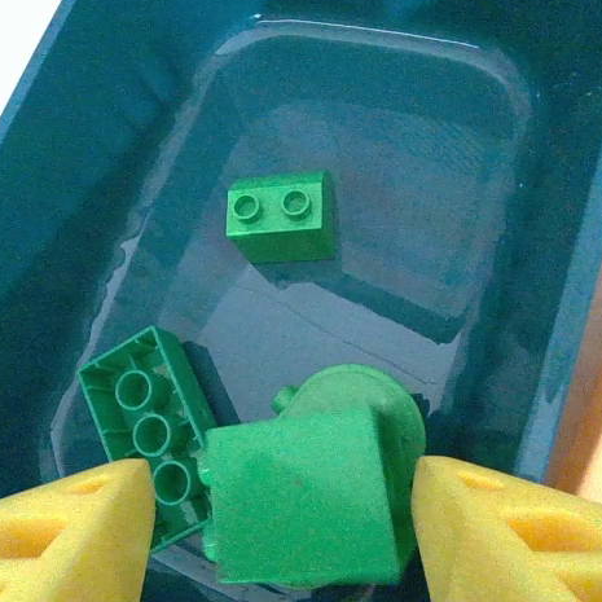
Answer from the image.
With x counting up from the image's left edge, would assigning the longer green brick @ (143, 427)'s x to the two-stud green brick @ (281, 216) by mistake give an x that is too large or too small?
too small
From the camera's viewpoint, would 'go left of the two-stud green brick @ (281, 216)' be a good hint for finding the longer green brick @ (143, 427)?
yes
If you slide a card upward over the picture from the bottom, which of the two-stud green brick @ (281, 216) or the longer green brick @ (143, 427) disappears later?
the two-stud green brick
